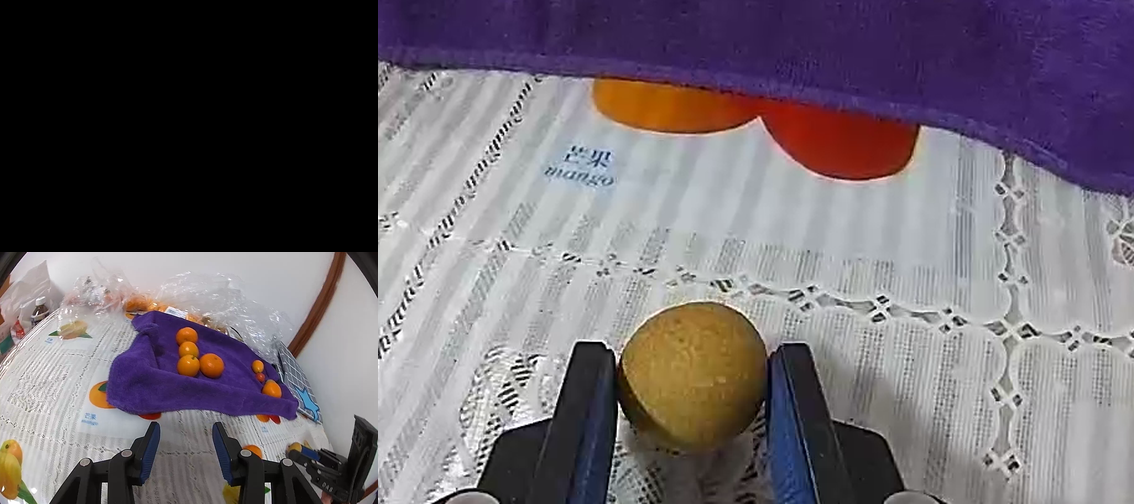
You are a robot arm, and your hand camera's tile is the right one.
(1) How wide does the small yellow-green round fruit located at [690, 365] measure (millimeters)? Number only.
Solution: 22
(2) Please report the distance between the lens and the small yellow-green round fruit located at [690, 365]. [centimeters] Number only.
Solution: 10.8
